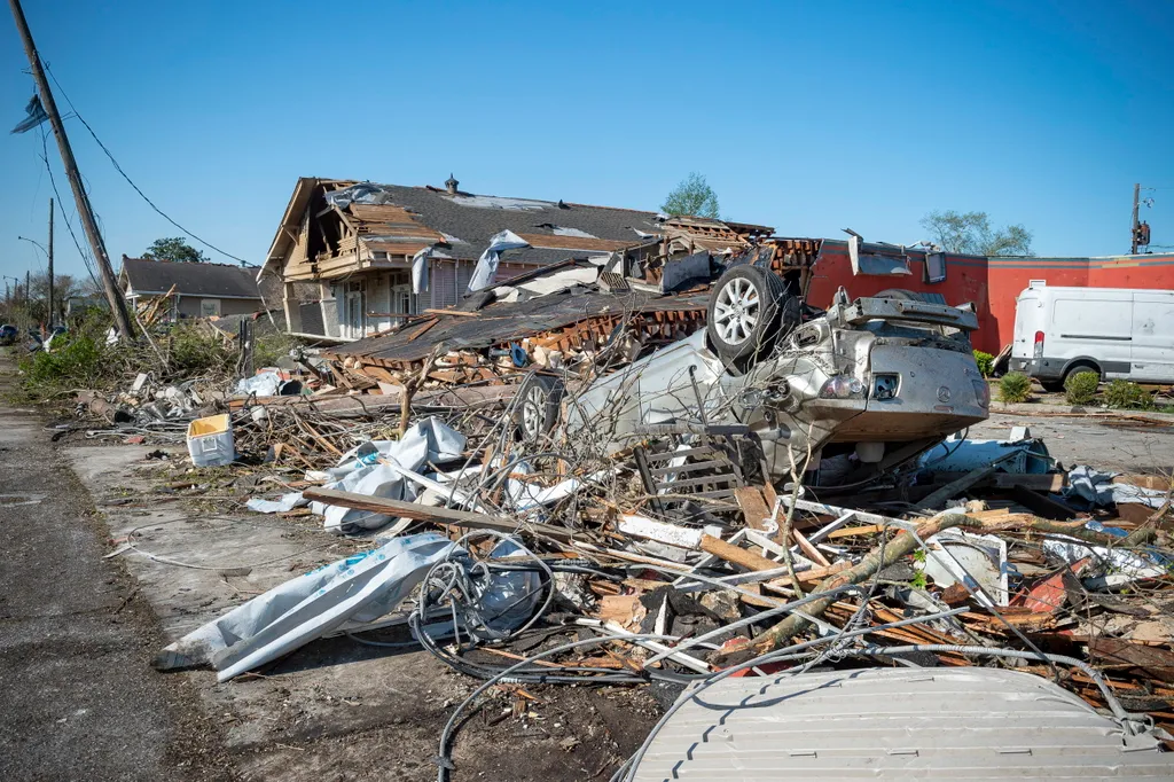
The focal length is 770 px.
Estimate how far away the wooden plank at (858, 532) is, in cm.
494.5
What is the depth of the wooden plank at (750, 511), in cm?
505.9
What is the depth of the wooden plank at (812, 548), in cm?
468.0
